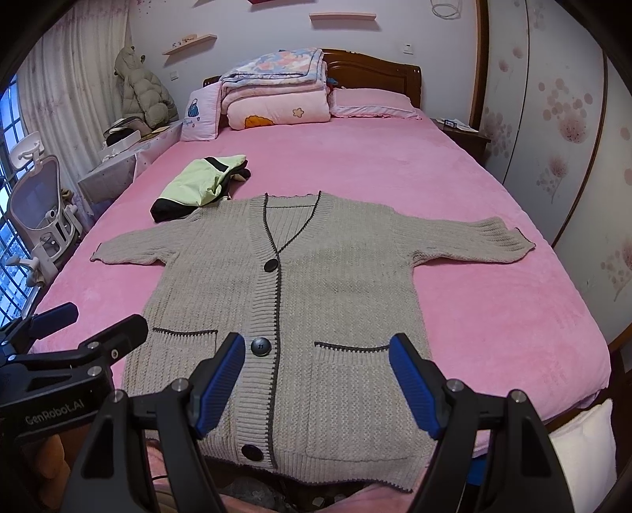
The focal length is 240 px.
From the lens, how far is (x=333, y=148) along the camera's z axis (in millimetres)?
908

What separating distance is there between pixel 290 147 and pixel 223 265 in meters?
0.716

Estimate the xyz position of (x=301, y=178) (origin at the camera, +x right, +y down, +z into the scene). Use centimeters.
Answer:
(-4.7, -29.0, 72.0)

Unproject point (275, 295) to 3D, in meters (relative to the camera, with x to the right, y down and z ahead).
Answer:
(-0.067, 0.039, 0.389)

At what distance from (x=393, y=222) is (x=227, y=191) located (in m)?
0.452

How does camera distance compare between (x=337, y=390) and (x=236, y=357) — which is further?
(x=337, y=390)

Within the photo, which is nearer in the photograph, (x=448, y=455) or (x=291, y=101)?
(x=448, y=455)

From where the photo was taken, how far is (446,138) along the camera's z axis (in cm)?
105.4

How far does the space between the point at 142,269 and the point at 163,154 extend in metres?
1.097

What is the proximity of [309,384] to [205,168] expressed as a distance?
0.757m

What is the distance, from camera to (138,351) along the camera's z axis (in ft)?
1.029

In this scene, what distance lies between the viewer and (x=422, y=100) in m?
1.487

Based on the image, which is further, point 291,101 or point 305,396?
point 291,101

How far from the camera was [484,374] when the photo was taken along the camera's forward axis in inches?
10.75

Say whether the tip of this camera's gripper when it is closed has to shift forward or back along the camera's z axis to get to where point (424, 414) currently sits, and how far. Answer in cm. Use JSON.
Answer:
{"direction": "back", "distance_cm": 5.6}

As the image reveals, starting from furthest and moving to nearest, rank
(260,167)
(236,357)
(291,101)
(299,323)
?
(291,101)
(260,167)
(299,323)
(236,357)

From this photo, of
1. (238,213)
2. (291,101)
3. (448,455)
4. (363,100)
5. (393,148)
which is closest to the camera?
(448,455)

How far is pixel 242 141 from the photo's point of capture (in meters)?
1.069

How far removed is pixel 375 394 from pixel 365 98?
1.731 metres

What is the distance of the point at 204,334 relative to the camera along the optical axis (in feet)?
1.125

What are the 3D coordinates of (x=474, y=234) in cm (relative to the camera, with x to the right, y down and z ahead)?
(37.7, -8.9, 48.6)

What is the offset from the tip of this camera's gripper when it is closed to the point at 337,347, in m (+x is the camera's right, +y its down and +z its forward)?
(0.027, 0.068, 0.190)

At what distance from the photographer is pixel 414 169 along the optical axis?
29.68 inches

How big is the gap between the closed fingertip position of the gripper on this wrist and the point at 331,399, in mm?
191

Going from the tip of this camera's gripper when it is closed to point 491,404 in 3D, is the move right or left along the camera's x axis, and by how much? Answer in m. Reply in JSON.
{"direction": "right", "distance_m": 0.068}

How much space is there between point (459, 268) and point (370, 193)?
0.333m

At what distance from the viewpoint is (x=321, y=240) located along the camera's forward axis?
1.608 ft
